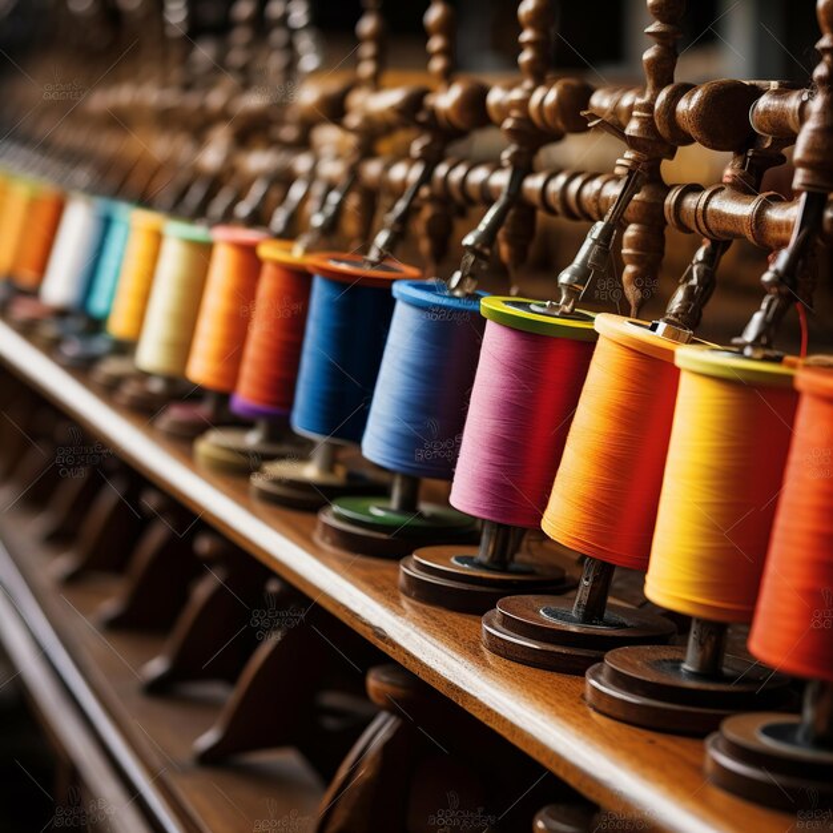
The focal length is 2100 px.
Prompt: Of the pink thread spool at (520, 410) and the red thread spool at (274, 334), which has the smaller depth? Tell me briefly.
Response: The pink thread spool, by the look of it.

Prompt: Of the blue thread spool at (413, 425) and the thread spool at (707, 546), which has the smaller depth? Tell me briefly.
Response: The thread spool, by the look of it.

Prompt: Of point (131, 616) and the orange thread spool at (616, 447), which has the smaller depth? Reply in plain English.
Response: The orange thread spool at (616, 447), by the look of it.

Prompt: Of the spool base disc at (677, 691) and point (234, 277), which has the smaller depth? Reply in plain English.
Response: The spool base disc at (677, 691), by the look of it.

